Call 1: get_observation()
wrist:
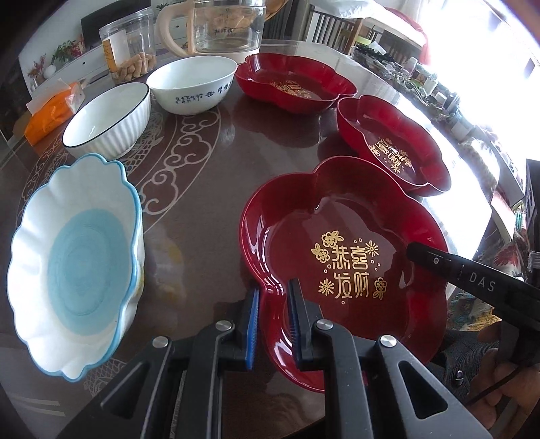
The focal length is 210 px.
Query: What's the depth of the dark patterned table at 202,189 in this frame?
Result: 0.175 m
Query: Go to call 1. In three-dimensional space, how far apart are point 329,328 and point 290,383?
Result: 0.088 m
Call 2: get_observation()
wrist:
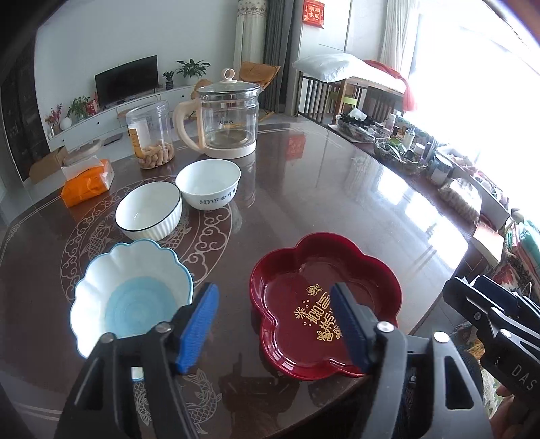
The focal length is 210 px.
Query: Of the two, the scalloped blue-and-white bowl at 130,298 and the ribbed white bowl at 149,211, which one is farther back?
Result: The ribbed white bowl
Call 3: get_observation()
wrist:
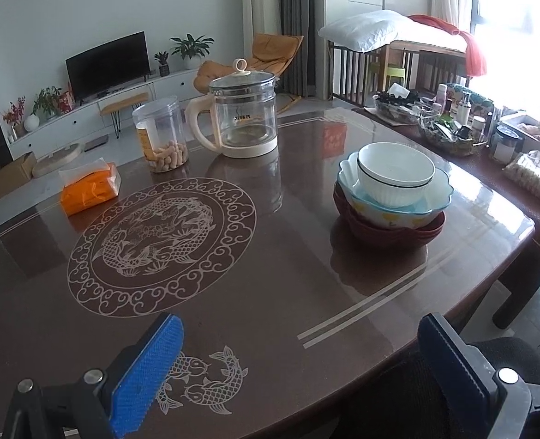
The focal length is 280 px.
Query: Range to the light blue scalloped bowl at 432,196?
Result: 0.342 m
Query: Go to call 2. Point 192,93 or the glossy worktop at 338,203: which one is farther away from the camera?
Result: Point 192,93
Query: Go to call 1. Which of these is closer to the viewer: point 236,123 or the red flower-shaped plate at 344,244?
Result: The red flower-shaped plate at 344,244
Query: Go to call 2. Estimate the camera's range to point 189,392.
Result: 0.163 m
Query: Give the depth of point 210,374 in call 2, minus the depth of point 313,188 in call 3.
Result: -0.340 m
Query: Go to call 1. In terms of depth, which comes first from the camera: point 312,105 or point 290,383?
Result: Point 290,383
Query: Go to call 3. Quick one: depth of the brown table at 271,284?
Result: 0.361 m
